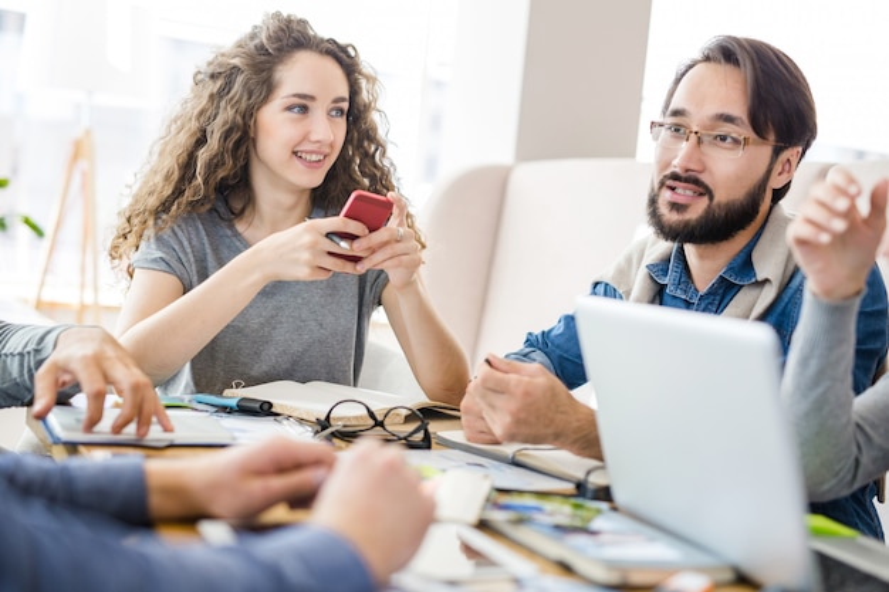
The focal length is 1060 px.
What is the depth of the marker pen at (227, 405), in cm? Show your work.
Opposite edges: (191, 399), (273, 408)
Physical size across the view ≈ 11.2 cm
Size in pixels = √((273 − 191)² + (408 − 399)²) = 82 px
Distance = focal length × physical size / size in pixels = 1060 × 11.2 / 82 = 144.8 cm
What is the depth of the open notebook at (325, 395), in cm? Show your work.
Opposite edges: (224, 395), (458, 412)
Physical size across the view ≈ 34.5 cm
Size in pixels = √((458 − 224)² + (412 − 395)²) = 235 px
Distance = focal length × physical size / size in pixels = 1060 × 34.5 / 235 = 155.6 cm
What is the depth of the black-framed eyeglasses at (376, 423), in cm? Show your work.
Opposite edges: (316, 419), (430, 430)
Physical size across the view ≈ 15.1 cm
Size in pixels = √((430 − 316)² + (430 − 419)²) = 115 px
Distance = focal length × physical size / size in pixels = 1060 × 15.1 / 115 = 139.2 cm
